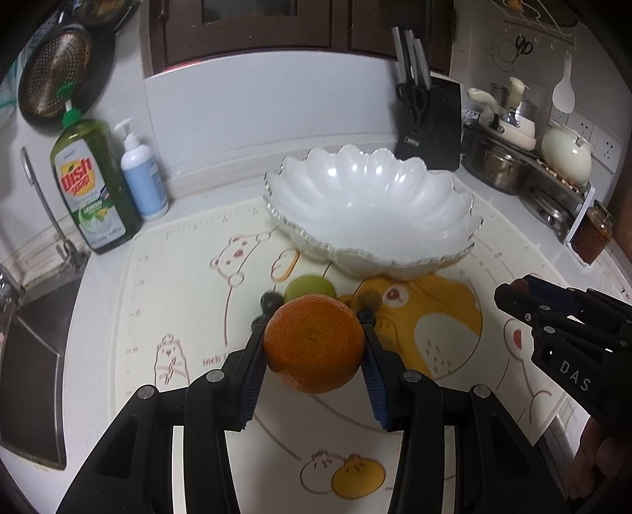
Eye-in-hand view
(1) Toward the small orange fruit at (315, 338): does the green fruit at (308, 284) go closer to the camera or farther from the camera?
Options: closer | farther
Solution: closer
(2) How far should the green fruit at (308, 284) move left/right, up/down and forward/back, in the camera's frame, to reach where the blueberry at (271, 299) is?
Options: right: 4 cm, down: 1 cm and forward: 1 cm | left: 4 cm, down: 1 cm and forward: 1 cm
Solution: left: 4 cm, down: 1 cm and forward: 1 cm
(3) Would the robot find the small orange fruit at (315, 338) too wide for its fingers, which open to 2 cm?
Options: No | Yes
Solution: Yes
